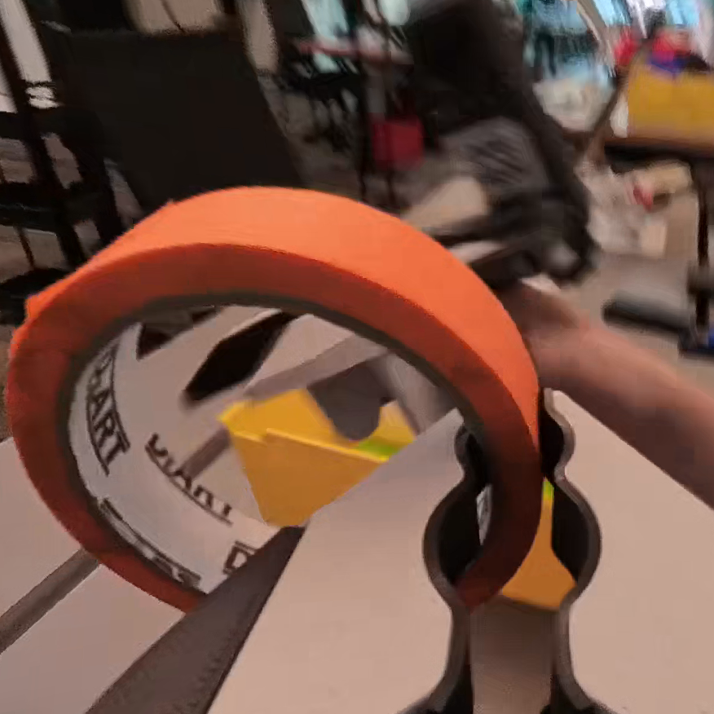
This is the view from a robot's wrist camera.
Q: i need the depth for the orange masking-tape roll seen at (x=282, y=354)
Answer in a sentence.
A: The distance from the camera to the orange masking-tape roll seen at (x=282, y=354) is 20 cm.
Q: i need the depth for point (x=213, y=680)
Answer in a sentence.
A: The distance from the camera to point (x=213, y=680) is 7 cm.
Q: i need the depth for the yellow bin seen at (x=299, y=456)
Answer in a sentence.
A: The distance from the camera to the yellow bin seen at (x=299, y=456) is 44 cm.
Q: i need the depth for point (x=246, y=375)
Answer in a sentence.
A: The distance from the camera to point (x=246, y=375) is 23 cm.
